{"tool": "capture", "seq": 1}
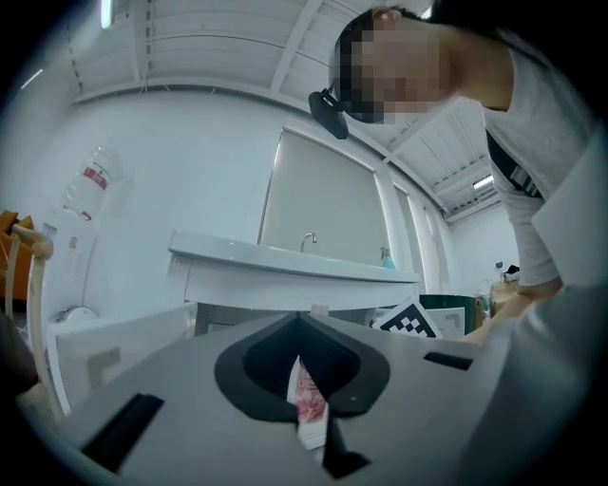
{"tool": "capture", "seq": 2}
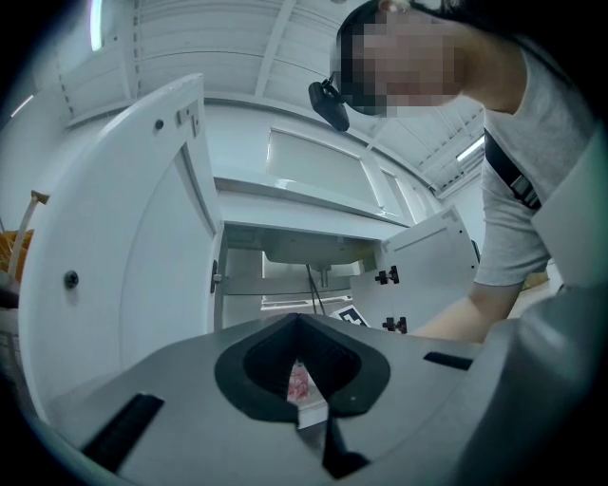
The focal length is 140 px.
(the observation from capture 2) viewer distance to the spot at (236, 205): 33.2 centimetres.
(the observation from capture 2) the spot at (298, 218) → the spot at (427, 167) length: 405.1 centimetres.
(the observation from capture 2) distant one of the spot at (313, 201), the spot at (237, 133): The spot at (237, 133).
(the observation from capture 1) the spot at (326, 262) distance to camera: 39.5 centimetres.
